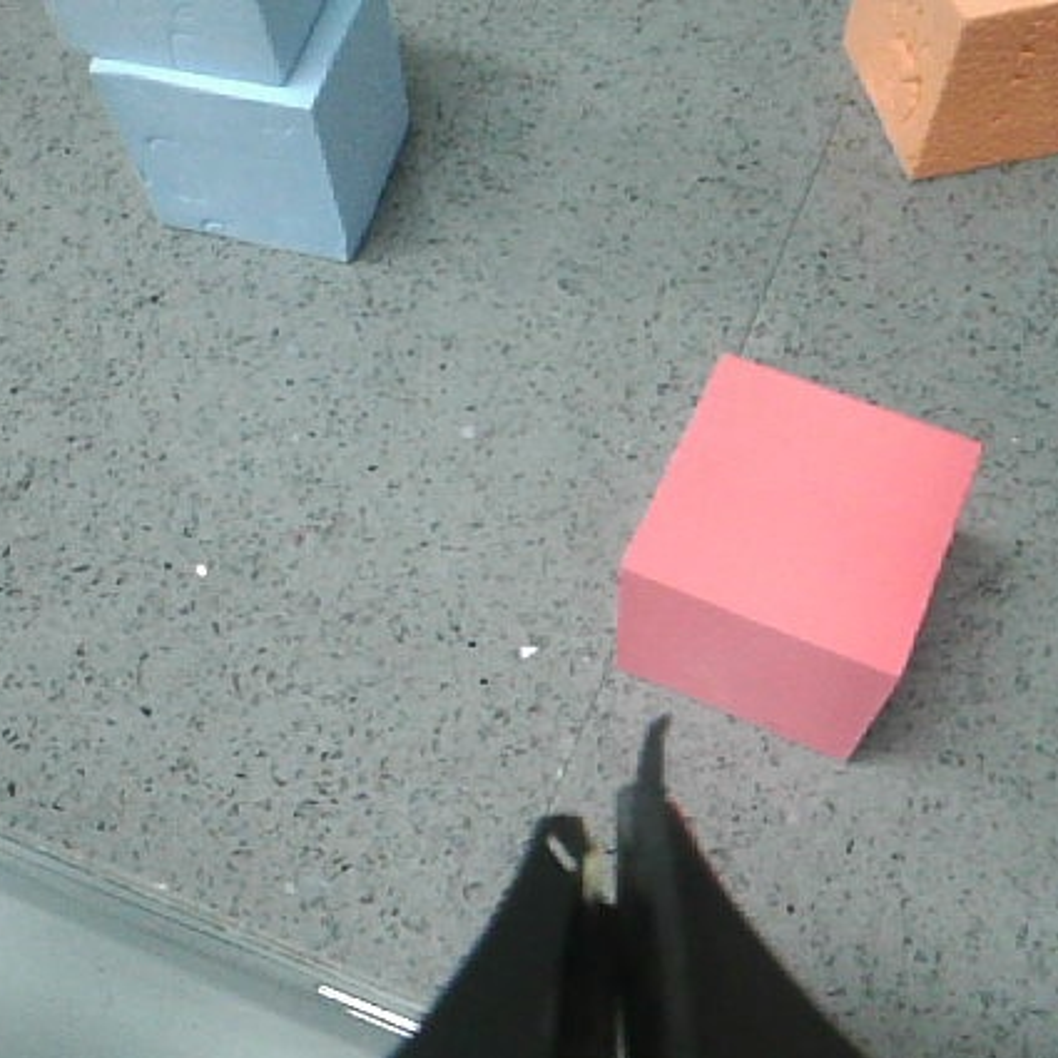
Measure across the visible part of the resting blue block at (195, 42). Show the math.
Physical span ~ 6.2 cm
Edges: (68, 42), (304, 42)
Apparent span = 304 - 68 = 236 px
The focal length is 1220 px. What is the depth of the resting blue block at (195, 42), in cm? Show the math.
Depth = focal length * physical span / apparent span = 1220 * 6.2 / 236 = 32.1 cm
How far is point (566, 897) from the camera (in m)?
0.10
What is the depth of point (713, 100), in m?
0.40
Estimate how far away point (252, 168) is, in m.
0.34
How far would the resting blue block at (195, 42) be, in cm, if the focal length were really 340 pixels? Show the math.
Depth = focal length * physical span / apparent span = 340 * 6.2 / 236 = 8.9 cm
